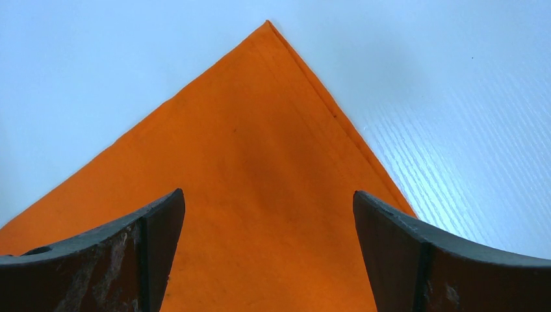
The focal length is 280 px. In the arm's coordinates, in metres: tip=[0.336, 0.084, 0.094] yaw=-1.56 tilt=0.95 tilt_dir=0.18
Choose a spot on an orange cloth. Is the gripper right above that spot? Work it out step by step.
Orange cloth: at (251, 141)
Going straight down, the gripper lands at: (292, 189)
Gap right in the picture ≈ -0.034 m
Gap up in the picture ≈ 0.039 m
Picture right, in the arm's axes = (cos(yaw), sin(yaw)) = (cos(-1.56), sin(-1.56)) = (0.011, -1.000)
Picture up, in the arm's axes = (-sin(yaw), cos(yaw)) = (1.000, 0.011)
Move = gap right · picture right + gap up · picture up = -0.034 · (0.011, -1.000) + 0.039 · (1.000, 0.011) = (0.039, 0.034) m
Target = tip + move = (0.336, 0.084) + (0.039, 0.034) = (0.375, 0.118) m
Distance to move = √(0.039² + 0.034²) = 0.052 m
Lined up (within 0.02 m)? 0.052 ≥ 0.02, so no
